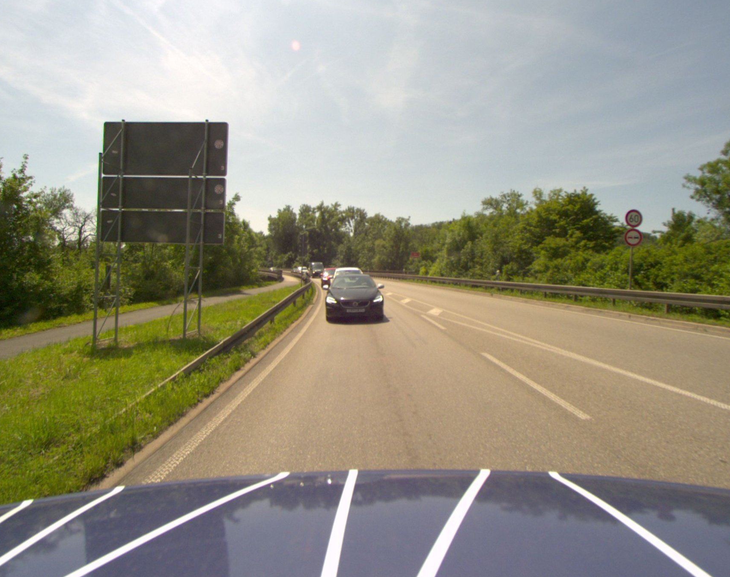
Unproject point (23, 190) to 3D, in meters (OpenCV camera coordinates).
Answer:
(-12.44, -3.57, 13.71)

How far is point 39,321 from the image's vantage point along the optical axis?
1370 cm

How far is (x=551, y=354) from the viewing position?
25.0 feet

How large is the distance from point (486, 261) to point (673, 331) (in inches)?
757

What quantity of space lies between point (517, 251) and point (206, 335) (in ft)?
67.8

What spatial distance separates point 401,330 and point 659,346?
5608 mm

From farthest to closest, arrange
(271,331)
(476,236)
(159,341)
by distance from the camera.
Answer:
(476,236), (271,331), (159,341)

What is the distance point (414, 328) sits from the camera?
1103 cm

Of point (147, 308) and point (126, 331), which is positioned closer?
point (126, 331)

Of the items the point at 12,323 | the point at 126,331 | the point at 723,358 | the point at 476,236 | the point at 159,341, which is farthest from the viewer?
the point at 476,236

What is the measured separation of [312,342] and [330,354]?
1.23m

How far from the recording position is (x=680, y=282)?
13649mm

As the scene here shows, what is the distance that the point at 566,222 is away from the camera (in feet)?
74.5

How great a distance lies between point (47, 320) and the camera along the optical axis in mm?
14063

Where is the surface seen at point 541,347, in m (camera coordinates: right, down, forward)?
(3.64, 1.21, 8.24)

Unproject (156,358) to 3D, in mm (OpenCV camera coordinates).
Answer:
(-3751, 1243, 6925)

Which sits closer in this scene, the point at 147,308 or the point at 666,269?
the point at 666,269

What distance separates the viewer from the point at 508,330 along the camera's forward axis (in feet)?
33.9

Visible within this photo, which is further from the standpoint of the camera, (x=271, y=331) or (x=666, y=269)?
(x=666, y=269)

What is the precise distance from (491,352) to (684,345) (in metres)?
4.04

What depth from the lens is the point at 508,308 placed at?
1542 cm

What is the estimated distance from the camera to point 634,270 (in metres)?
15.7

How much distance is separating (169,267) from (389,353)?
19162 millimetres
